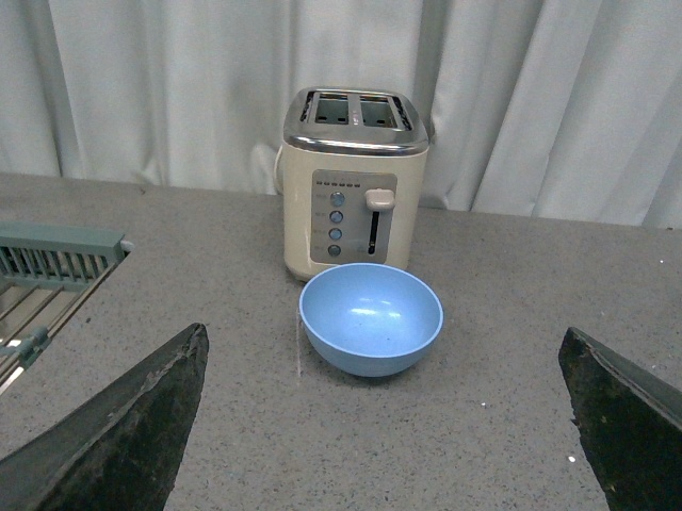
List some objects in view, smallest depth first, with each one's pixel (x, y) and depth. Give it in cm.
1. beige toaster: [353, 162], 41.3 cm
2. light blue bowl: [366, 319], 45.9 cm
3. gray-green dish rack: [47, 273], 59.6 cm
4. white curtain: [561, 109], 60.3 cm

